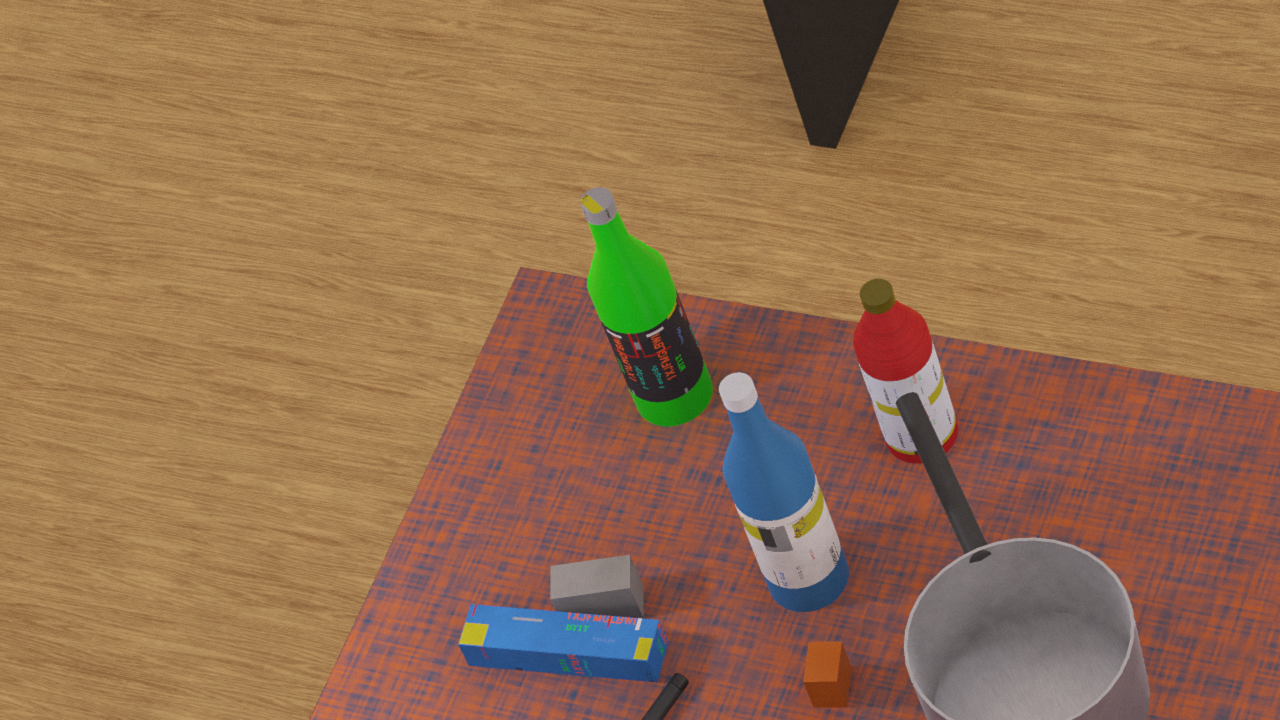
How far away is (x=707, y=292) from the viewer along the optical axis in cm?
508.8

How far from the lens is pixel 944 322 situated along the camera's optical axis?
4.971 m

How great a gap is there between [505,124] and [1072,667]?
6.364 ft

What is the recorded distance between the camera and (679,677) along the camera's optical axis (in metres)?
3.654

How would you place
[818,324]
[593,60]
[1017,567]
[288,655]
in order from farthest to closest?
1. [593,60]
2. [288,655]
3. [818,324]
4. [1017,567]

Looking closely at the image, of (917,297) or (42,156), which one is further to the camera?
(42,156)

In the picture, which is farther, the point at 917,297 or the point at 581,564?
the point at 917,297

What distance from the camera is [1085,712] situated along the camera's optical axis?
3.415 metres

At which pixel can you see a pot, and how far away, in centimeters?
(1018,621), 361.6 centimeters

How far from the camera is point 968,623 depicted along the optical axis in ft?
11.811

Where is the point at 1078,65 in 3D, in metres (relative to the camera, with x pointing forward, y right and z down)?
(5.161, 0.559, -0.375)

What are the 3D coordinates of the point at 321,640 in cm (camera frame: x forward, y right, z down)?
(491.4, -38.6, 34.0)

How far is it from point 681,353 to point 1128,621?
51.9 cm

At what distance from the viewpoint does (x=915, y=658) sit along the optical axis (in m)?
3.524

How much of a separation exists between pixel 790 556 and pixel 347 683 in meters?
0.450

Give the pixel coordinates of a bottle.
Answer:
(780, 504)

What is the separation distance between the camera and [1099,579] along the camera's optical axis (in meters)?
3.524

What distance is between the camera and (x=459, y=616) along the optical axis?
3.772 m

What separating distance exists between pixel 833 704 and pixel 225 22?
88.10 inches
